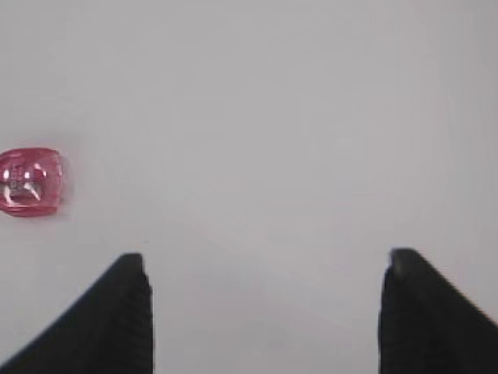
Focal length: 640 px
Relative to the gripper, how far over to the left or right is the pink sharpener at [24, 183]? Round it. 13 cm to the left or so.
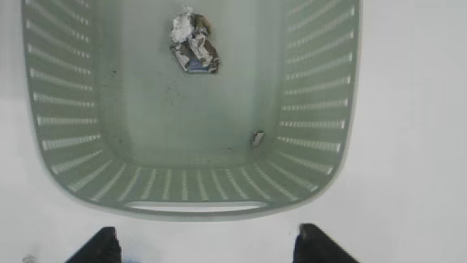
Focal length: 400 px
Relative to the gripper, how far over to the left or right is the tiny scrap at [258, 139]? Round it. 4 cm to the right or so.
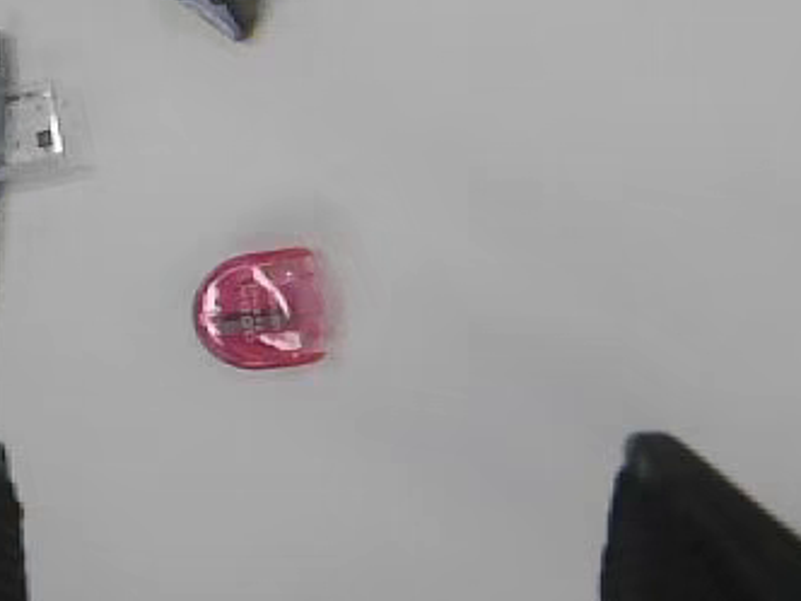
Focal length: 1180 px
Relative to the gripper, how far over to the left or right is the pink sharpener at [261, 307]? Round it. 1 cm to the left or so.
